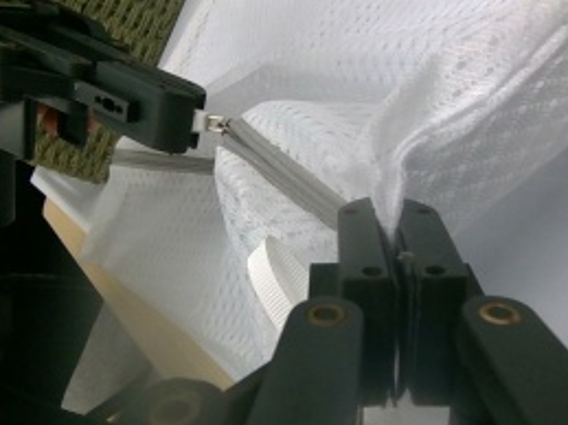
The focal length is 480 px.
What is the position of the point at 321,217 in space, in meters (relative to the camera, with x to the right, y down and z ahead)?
(0.013, 0.002, 0.164)

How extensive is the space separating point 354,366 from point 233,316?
19.9 cm

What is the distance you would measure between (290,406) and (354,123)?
0.465 ft

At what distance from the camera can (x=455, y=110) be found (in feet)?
0.40

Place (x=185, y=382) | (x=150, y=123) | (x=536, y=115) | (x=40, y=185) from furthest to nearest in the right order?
(x=40, y=185) → (x=150, y=123) → (x=536, y=115) → (x=185, y=382)

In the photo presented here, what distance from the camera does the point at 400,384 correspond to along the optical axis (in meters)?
0.08

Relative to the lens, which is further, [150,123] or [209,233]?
[209,233]

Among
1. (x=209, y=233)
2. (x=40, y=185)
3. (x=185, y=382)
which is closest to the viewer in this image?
(x=185, y=382)

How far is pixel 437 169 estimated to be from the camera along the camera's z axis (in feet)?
0.41

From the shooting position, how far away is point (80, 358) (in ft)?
5.83

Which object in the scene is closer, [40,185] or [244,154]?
[244,154]

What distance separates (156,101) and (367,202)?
3.90 inches

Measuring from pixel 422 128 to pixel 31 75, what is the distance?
15.0 cm

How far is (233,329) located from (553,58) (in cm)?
19.3

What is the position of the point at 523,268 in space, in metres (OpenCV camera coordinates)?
(0.079, 0.019, 0.149)

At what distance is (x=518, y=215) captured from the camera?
6.08 inches

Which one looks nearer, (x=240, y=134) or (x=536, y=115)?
(x=536, y=115)

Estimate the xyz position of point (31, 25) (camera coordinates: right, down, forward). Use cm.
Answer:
(-11.2, -8.5, 22.8)

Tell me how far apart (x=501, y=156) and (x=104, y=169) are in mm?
381

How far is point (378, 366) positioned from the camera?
0.08 metres

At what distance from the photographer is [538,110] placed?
0.12 meters

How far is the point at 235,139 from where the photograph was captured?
0.19m

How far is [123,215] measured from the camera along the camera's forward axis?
1.286 feet
